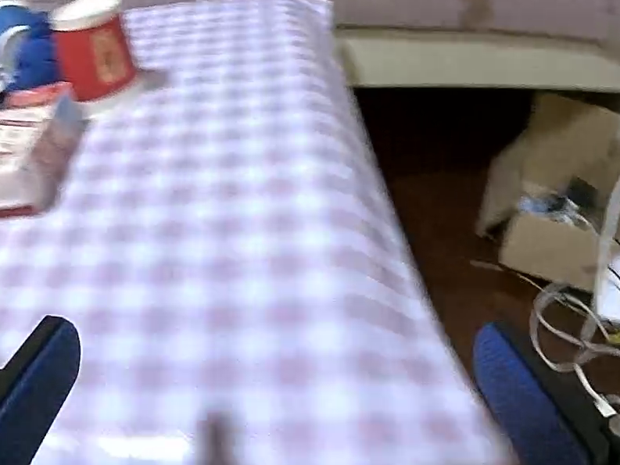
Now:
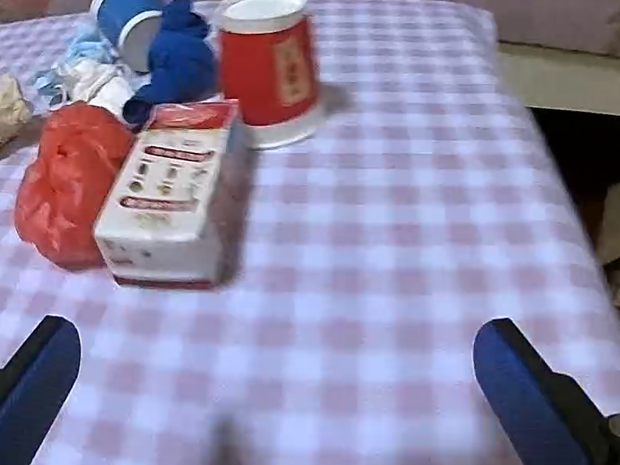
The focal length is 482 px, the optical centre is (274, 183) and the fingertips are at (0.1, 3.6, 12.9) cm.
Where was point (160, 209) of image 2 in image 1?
[1, 157]
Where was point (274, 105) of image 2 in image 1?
[95, 84]
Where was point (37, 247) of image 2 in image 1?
out of view
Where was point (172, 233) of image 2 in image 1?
[3, 168]
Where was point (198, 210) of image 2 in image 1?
[25, 154]
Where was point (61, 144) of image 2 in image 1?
out of view
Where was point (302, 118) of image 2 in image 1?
[122, 93]
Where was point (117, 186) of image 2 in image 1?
out of view
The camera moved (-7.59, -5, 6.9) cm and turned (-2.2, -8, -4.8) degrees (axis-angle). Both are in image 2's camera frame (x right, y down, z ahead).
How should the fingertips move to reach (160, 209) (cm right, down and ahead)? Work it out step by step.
Match in image 1: (1, 157)
Lens distortion: too large to triangulate
Depth by eye: about 20.8 cm
Right of the camera = (x - centre x) * depth / focal length = (160 - 274) * 20.8 / 482 = -4.9 cm
Down from the camera = (y - centre y) * depth / focal length = (209 - 183) * 20.8 / 482 = 1.1 cm
Offset = (right, down, depth) - fingertips = (-4.9, 1.1, 20.8) - (0.1, 3.6, 12.9) = (-5.0, -2.5, 7.9) cm
Would the fingertips close on that exact spot? no
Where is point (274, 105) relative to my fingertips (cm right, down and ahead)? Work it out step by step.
Match in image 1: (95, 84)
Lens distortion: too large to triangulate
Depth by eye: about 27.8 cm
Right of the camera = (x - centre x) * depth / focal length = (274 - 274) * 27.8 / 482 = 0.0 cm
Down from the camera = (y - centre y) * depth / focal length = (105 - 183) * 27.8 / 482 = -4.5 cm
Offset = (right, down, depth) - fingertips = (0.0, -4.5, 27.8) - (0.1, 3.6, 12.9) = (-0.1, -8.1, 14.9) cm
Would the fingertips close on that exact spot? no
